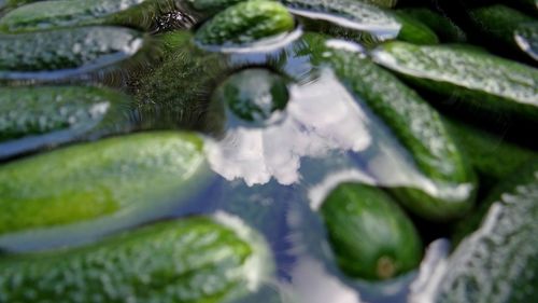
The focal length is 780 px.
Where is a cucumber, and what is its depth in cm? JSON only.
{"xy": [411, 136], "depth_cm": 34.5}
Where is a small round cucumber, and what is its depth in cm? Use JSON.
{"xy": [370, 233], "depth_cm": 30.8}
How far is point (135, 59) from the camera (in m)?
0.43
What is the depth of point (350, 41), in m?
0.43
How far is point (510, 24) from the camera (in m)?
0.43
